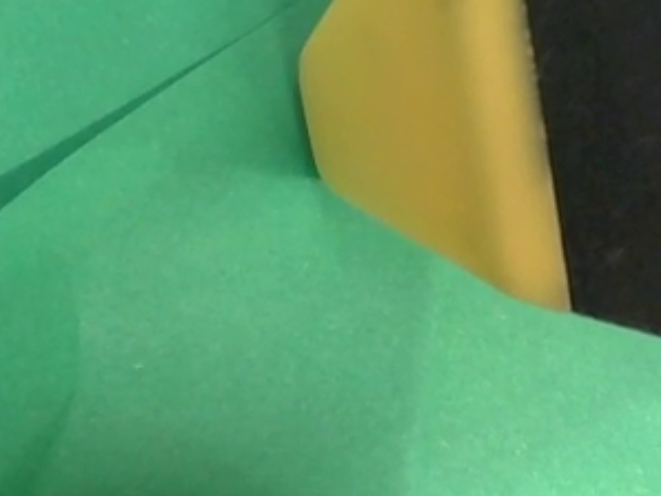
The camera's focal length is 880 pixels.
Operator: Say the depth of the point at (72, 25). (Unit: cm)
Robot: 8.8 centimeters.
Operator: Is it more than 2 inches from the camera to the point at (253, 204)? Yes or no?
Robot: Yes.
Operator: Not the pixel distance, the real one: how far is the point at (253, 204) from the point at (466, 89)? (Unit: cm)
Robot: 3.8 centimeters.
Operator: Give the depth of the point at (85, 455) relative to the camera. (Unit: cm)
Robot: 8.3 centimeters.
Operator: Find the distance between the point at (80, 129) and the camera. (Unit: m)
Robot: 0.087 meters.
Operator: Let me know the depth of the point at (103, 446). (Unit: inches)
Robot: 3.3 inches.
